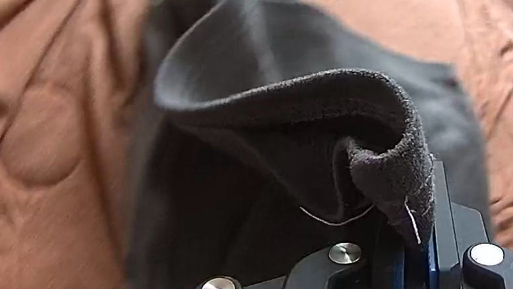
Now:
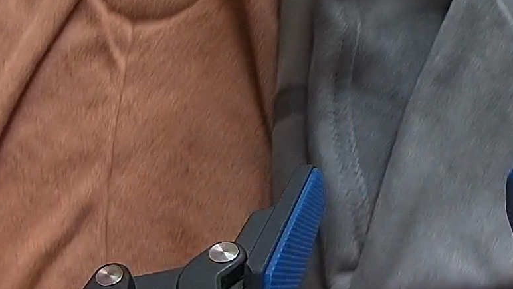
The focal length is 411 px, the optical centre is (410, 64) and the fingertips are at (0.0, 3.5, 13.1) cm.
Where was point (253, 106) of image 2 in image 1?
[115, 264]
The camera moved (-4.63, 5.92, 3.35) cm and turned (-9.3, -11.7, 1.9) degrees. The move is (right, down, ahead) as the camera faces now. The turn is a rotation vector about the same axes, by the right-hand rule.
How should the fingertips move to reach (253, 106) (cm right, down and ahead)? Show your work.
Same point in image 1: (115, 264)
Lens distortion: too large to triangulate
Depth by eye ≈ 15.6 cm
Right of the camera ≈ -6.3 cm
Down from the camera ≈ 1.7 cm
Offset = (right, down, depth) − fingertips = (-6.3, 1.7, 15.6) − (0.0, 3.5, 13.1) = (-6.3, -1.8, 2.5) cm
Between the fingers? no
